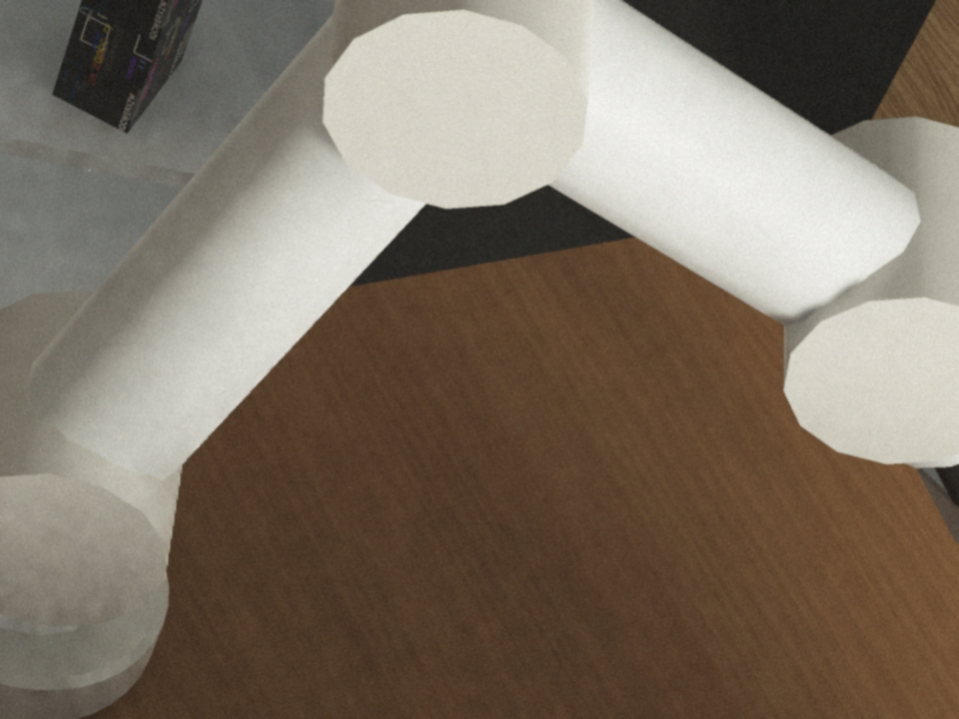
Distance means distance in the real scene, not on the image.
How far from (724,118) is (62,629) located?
1.374ft

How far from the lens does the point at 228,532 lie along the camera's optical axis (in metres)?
1.809

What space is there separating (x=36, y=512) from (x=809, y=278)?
352mm

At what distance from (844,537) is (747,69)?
1.437 m

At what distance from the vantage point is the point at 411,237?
120.08 inches

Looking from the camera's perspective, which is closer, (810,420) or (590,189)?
(590,189)

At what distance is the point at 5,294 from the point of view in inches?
112.05

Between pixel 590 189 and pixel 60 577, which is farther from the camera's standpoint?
pixel 60 577

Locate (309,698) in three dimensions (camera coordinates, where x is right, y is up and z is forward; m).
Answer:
(-0.081, -0.162, 1.756)

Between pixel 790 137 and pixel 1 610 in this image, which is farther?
pixel 1 610

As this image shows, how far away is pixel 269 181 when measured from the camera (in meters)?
1.486

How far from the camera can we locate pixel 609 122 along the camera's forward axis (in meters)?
1.456

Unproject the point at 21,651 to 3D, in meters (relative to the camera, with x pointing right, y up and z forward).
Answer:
(-0.209, -0.133, 1.678)

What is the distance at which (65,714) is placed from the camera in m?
1.694

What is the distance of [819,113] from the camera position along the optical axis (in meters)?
3.319

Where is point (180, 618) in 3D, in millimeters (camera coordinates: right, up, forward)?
(-144, -125, 1765)

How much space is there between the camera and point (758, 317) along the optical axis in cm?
203.0

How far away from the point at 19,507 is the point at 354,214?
225 mm

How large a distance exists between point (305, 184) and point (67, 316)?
0.696ft

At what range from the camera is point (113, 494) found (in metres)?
1.587

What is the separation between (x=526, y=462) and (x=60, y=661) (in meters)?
0.321
